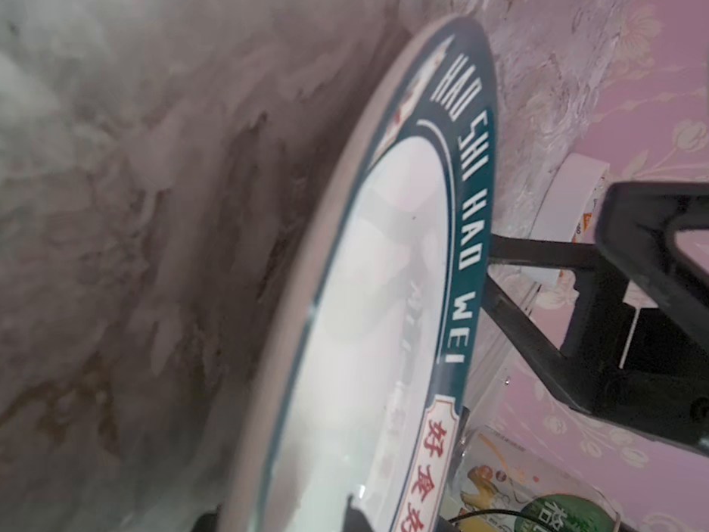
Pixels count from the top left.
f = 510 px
### If you measured straight from the point at (388, 3) to the point at (632, 74) with a ruler, what would you get?
(1) 0.40 m (2) 0.28 m
1

### Depth estimate for the point at (388, 3), please.
(1) 0.06 m (2) 0.10 m
2

### What's farther from the viewpoint: the point at (203, 94) or the point at (654, 141)?
(1) the point at (203, 94) (2) the point at (654, 141)
2

### Can you see whether the point at (90, 143) or the point at (632, 74) is farther from the camera?
(1) the point at (632, 74) (2) the point at (90, 143)
1

### Which is further off, the point at (312, 20) or the point at (278, 529)?
(1) the point at (278, 529) (2) the point at (312, 20)
1

